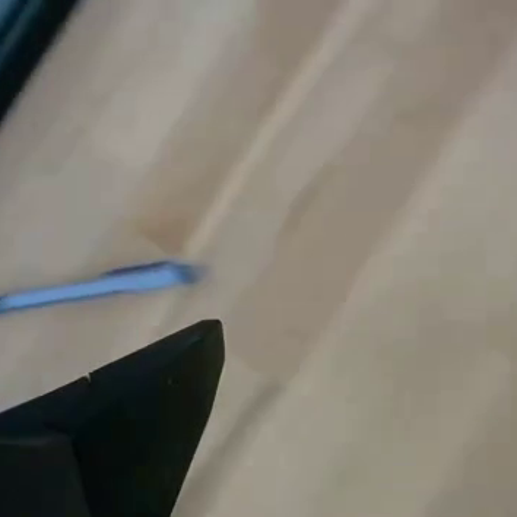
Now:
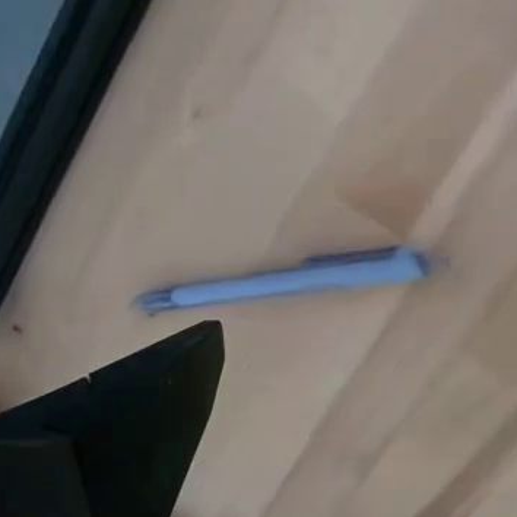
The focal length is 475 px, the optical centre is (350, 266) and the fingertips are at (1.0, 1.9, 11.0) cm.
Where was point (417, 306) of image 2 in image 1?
[184, 306]
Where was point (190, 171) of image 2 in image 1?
[35, 208]
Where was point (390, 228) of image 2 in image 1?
[163, 249]
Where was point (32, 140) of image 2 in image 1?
out of view
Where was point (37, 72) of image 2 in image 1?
out of view
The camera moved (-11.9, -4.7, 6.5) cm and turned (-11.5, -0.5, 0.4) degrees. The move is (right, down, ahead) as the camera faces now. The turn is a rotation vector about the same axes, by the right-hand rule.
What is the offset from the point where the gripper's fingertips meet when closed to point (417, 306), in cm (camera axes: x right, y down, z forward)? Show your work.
In image 1: (184, 306)
Lens distortion: small
Without the rotation = (184, 306) rotated by (11.5, 0.5, -0.4) degrees = (188, 211)
Parallax in x = 188 - 417 = -229 px
Pixels from centre = 188 - 350 = -162 px
Depth = (focal length * move right - pixels from centre * move ahead) / parallax = (475 * (-11.9) - (-162) * 6.5) / (-229) = (-5652.5 - (-1053)) / (-229) = -4599.5 / (-229) = 20.1 cm
Right of the camera = (x - centre x) * depth / focal length = (417 - 350) * 20.1 / 475 = 2.8 cm
Down from the camera = (y - centre y) * depth / focal length = (306 - 266) * 20.1 / 475 = 1.7 cm
From the fingertips = (right, down, depth) - fingertips = (2.8, 1.7, 20.1) - (1.0, 1.9, 11.0) = (1.8, -0.2, 9.1) cm
Between the fingers? no
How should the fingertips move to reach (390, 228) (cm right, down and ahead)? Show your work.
In image 1: (163, 249)
Lens distortion: small
Without the rotation = (163, 249) rotated by (11.5, 0.5, -0.4) degrees = (162, 153)
Parallax in x = 162 - 390 = -228 px
Pixels from centre = 162 - 350 = -188 px
Depth = (focal length * move right - pixels from centre * move ahead) / parallax = (475 * (-11.9) - (-188) * 6.5) / (-228) = (-5652.5 - (-1222)) / (-228) = -4430.5 / (-228) = 19.4 cm
Right of the camera = (x - centre x) * depth / focal length = (390 - 350) * 19.4 / 475 = 1.6 cm
Down from the camera = (y - centre y) * depth / focal length = (228 - 266) * 19.4 / 475 = -1.6 cm
From the fingertips = (right, down, depth) - fingertips = (1.6, -1.6, 19.4) - (1.0, 1.9, 11.0) = (0.6, -3.5, 8.4) cm
Between the fingers? no
